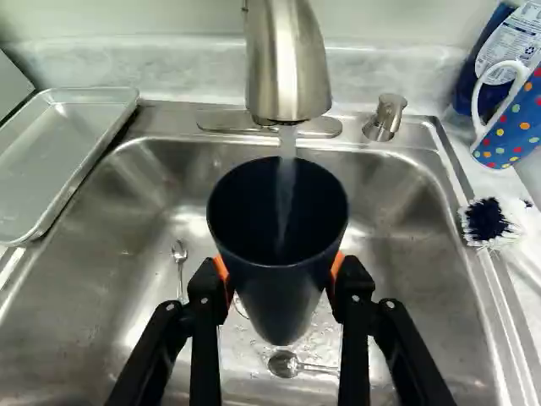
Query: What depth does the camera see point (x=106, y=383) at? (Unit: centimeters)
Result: Its depth is about 31.9cm.
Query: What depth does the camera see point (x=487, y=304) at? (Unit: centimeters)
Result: Somewhere near 21.4cm.
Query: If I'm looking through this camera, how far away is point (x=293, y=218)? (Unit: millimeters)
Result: It's about 170mm away.
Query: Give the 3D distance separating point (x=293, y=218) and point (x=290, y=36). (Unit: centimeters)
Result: My estimate is 11.8cm.
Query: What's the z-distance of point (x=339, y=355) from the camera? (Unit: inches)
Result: Looks like 14.3in.
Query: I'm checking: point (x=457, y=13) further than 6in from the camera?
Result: Yes
